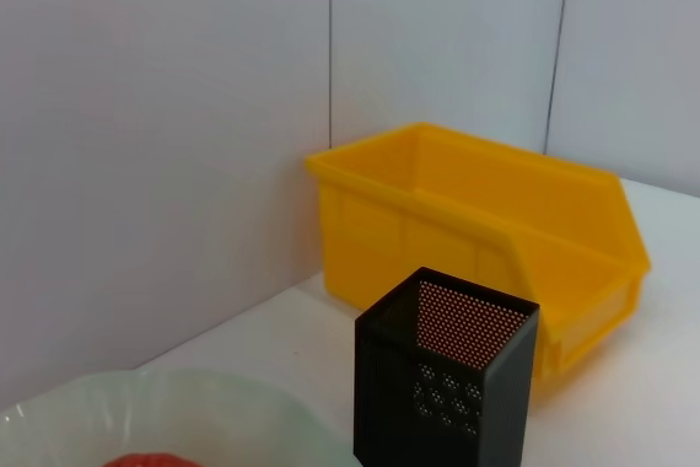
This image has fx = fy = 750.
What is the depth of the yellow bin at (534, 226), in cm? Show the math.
Real span: about 23.6 cm
Opposite edges: (320, 208), (637, 294)
Apparent span = sqrt((637 - 320)^2 + (294 - 208)^2) = 328 px
Distance from the camera = focal length * real span / apparent span = 750 * 23.6 / 328 = 54.0 cm
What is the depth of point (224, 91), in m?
0.510
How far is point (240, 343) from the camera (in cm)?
54.4
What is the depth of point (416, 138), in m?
0.644
